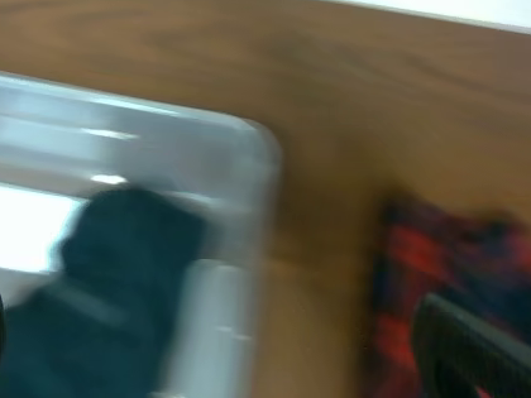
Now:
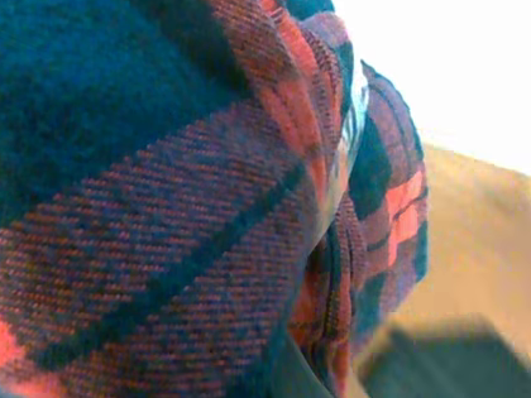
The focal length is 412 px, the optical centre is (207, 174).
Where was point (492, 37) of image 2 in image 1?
out of view
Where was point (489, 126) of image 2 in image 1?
out of view
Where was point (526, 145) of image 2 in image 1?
out of view
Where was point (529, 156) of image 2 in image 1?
out of view
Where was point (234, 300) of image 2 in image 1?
moved
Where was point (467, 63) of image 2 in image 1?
out of view
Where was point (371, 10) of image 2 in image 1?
out of view
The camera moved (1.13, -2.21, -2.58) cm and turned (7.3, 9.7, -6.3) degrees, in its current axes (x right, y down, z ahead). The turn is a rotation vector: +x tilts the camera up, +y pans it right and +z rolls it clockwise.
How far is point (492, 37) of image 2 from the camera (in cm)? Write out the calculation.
In image 1: out of view, so can't triangulate
Depth by eye ≈ 46.6 cm
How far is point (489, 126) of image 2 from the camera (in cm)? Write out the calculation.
In image 1: out of view, so can't triangulate
Depth by eye ≈ 58.8 cm
